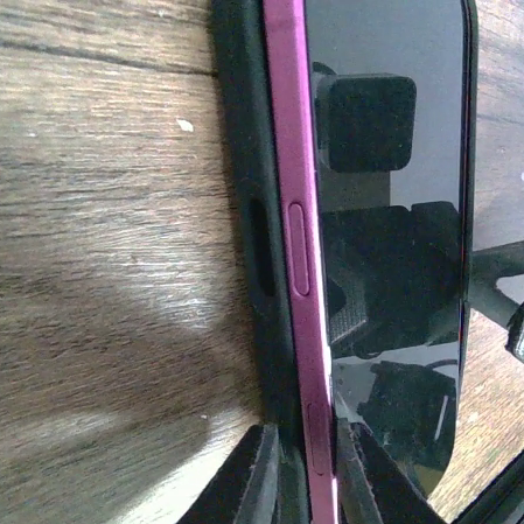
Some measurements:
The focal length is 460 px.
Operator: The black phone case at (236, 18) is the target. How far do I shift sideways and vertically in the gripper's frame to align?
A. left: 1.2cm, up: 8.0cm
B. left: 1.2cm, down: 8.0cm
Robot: A.
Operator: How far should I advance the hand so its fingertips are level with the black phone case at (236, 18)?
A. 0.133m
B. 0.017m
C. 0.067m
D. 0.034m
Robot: B.
